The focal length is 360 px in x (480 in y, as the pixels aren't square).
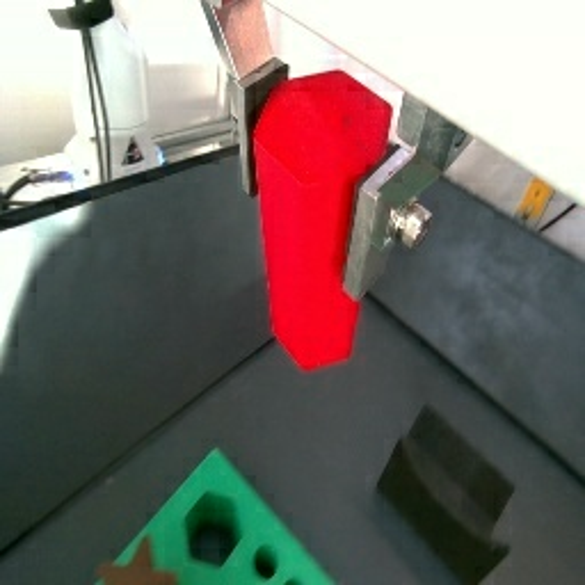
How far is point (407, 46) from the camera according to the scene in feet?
0.247

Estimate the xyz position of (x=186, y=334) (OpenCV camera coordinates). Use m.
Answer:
(-0.125, 0.037, 0.449)

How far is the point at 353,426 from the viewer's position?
47.4cm

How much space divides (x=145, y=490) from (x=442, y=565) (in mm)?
327

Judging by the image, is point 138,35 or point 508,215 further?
point 138,35

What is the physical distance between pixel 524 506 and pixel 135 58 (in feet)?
2.285

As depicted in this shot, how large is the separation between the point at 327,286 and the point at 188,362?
1.107ft

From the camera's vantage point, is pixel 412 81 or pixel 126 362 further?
pixel 126 362

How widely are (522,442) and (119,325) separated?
0.550 metres

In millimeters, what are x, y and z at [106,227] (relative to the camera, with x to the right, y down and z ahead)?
(-200, -57, 397)

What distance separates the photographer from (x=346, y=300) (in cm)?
15.9

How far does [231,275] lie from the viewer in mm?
497

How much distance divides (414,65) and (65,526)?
41.9 cm

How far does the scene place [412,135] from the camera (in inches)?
4.29

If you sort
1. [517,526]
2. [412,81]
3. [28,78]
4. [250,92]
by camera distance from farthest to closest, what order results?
[28,78] > [517,526] > [250,92] > [412,81]

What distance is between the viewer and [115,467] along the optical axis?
38.9 centimetres

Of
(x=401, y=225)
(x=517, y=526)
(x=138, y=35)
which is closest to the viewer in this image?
(x=401, y=225)

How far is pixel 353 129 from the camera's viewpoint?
0.124 metres

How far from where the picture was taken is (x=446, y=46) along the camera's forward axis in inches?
2.72

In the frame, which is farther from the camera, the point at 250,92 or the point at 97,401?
the point at 97,401

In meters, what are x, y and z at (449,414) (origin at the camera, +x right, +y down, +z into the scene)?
(0.235, 0.129, 0.512)

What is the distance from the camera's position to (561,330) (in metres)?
0.518
